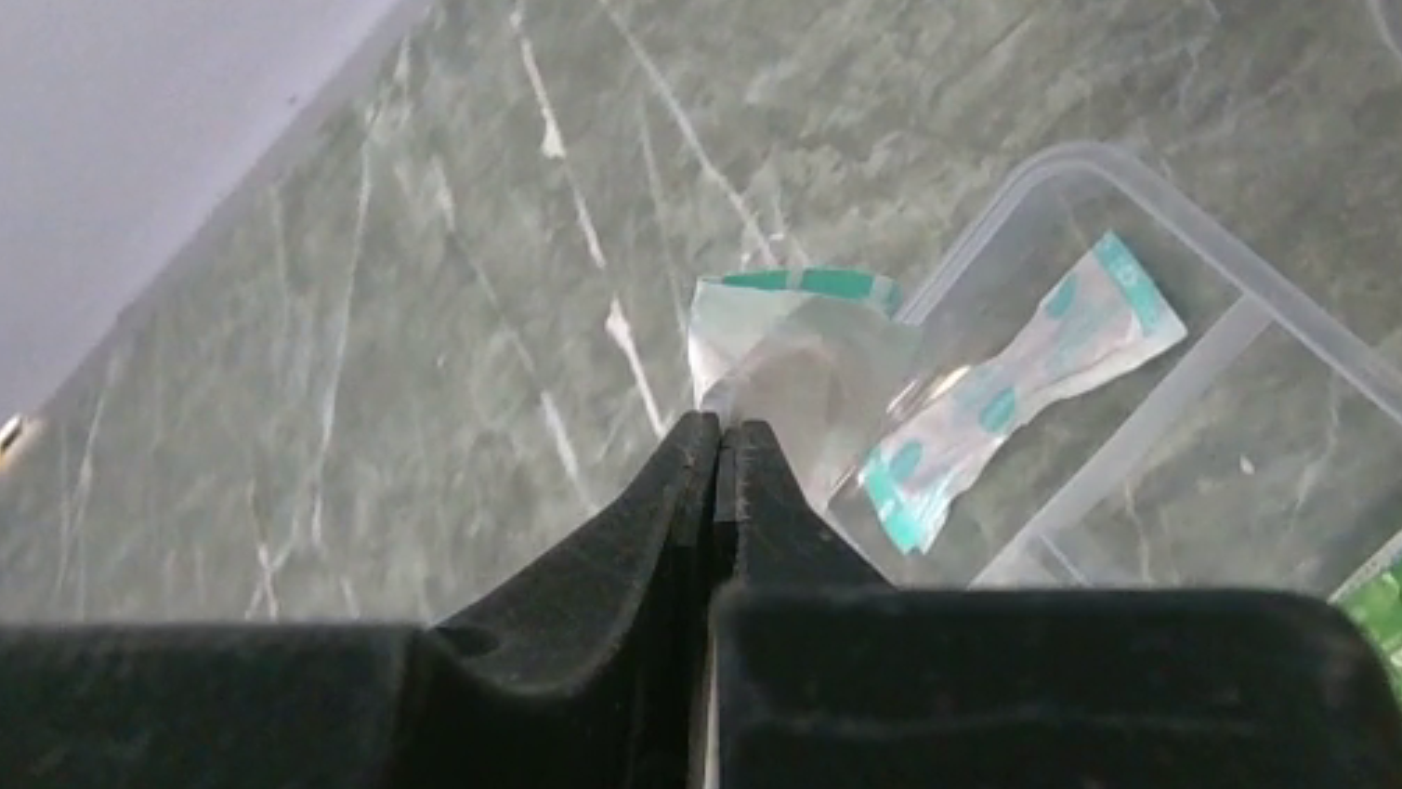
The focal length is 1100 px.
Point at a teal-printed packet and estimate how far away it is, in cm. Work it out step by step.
Pixel: (1013, 377)
Endpoints: (875, 509), (1150, 281)
Size in pixels = sqrt((1150 - 875)^2 + (509 - 281)^2) = 357 px
True size ≈ 8.6 cm
Depth = focal length * true size / size in pixels = 1100 * 8.6 / 357 = 26.5 cm
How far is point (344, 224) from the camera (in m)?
0.444
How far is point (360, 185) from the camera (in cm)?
44.0
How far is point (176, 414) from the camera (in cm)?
51.4
